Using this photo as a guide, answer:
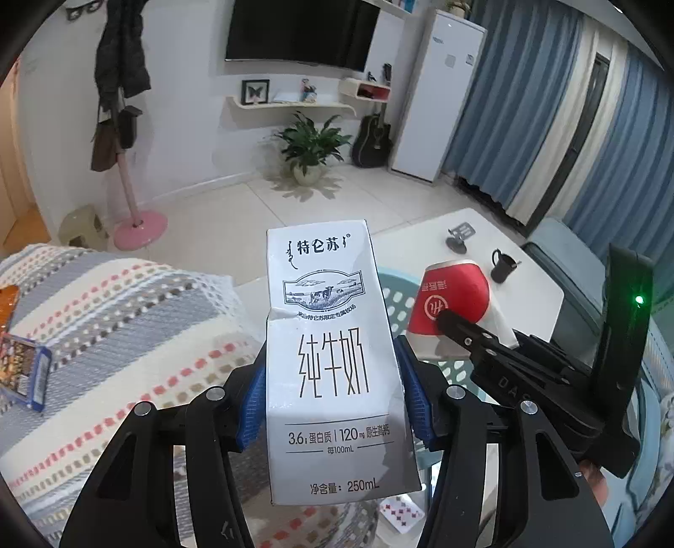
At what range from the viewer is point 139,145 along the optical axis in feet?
3.410

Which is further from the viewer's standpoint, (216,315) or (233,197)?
(233,197)

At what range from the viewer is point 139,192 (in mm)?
1232

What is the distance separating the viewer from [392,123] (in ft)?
7.209

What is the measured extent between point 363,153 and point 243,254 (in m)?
1.542

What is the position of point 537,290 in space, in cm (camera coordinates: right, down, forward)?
(84.1, 4.8, 85.4)

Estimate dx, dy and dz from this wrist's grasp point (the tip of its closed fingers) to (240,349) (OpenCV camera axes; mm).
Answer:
(-68, 15, 39)

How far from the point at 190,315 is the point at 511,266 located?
964mm

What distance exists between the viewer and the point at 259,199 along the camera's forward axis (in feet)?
5.286

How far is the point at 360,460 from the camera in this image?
7.5 cm

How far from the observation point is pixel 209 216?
1415 mm

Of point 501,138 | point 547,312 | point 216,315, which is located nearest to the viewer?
point 216,315

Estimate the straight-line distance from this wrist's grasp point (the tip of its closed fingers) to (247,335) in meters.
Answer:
0.084

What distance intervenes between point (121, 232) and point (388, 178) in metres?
2.166

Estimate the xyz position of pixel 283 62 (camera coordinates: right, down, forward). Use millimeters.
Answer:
(-356, -1426, 1231)

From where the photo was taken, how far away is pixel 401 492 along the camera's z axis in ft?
0.221

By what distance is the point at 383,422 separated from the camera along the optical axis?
0.272ft

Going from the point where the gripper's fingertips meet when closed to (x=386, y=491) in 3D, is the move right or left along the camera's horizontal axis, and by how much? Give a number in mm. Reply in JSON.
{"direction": "right", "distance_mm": 18}

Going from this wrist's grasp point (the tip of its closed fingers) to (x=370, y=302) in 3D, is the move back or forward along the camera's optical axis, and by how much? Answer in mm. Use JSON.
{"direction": "back", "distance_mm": 23}

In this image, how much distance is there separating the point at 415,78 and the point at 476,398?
2474 mm

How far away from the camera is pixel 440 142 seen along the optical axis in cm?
201.3

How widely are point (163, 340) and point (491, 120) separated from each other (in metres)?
2.735

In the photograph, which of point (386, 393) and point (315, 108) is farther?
point (315, 108)

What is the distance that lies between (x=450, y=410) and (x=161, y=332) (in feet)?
0.613

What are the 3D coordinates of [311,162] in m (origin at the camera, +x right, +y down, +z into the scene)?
(-0.176, -0.806, 1.655)

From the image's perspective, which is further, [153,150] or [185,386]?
[153,150]

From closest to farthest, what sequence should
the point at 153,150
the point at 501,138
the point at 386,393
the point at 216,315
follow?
the point at 386,393, the point at 216,315, the point at 153,150, the point at 501,138
